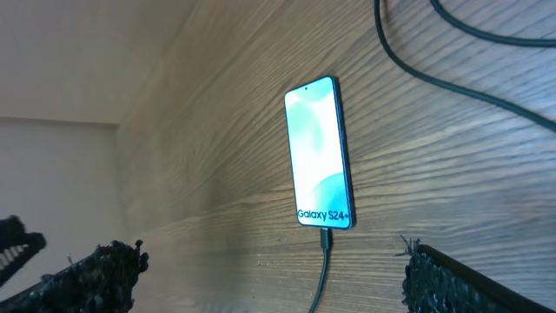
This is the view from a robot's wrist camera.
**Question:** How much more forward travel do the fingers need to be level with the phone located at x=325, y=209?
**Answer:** Approximately 17.8 centimetres.

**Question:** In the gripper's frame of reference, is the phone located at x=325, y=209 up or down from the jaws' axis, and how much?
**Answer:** Go 10.6 centimetres down.

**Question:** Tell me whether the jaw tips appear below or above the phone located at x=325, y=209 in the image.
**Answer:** The jaw tips appear below the phone located at x=325, y=209 in the image.

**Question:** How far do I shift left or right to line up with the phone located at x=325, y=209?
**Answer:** Close to 5.2 centimetres right.

